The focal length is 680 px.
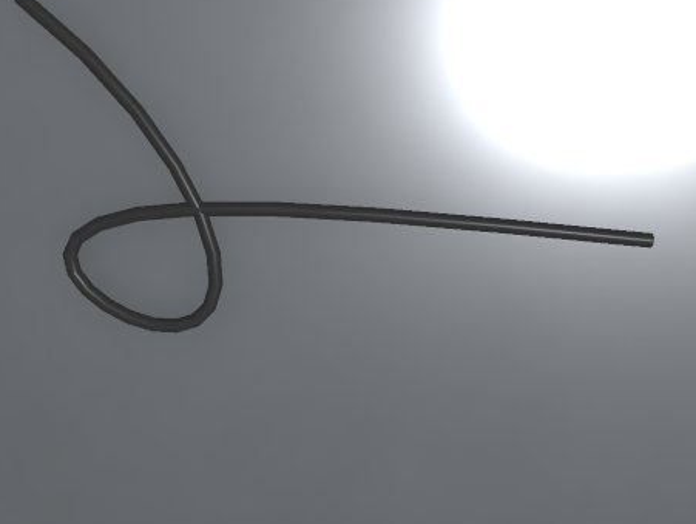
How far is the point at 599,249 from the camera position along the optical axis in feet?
1.077

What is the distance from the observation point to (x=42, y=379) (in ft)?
1.076

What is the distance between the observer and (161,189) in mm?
307

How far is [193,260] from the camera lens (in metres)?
0.317

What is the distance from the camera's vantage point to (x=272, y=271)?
32.1cm

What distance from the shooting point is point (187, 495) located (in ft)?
1.147

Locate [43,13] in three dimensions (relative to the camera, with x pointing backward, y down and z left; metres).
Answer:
(-0.277, -0.106, 0.130)

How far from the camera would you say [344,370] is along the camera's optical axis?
33.6 centimetres

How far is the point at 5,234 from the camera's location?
307mm

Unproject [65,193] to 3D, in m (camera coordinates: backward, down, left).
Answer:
(-0.304, -0.031, 0.131)

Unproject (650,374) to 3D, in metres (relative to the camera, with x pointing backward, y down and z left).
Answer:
(-0.347, 0.054, -0.145)

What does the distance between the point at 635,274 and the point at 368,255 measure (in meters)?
0.125

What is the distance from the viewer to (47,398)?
331 mm
